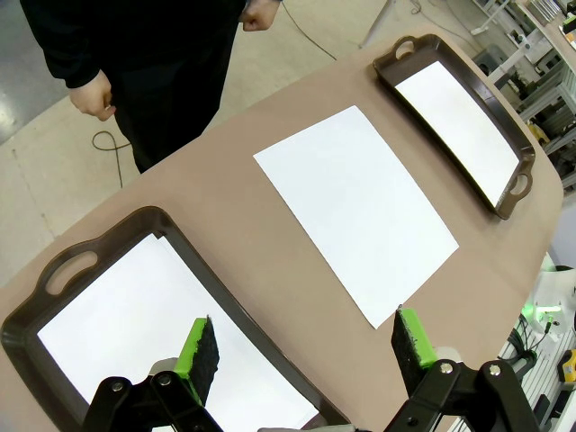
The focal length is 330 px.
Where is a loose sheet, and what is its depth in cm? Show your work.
Position in the image: (355, 211)
Endpoints: (306, 128), (417, 288)
Apparent size = sqrt((417 - 306)^2 + (288 - 128)^2) = 195 px
Physical size ≈ 29.5 cm
Depth = focal length * physical size / apparent size = 330 * 29.5 / 195 = 49.9 cm
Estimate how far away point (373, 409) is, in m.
0.385
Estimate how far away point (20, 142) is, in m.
1.183
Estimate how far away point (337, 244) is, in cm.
44.3
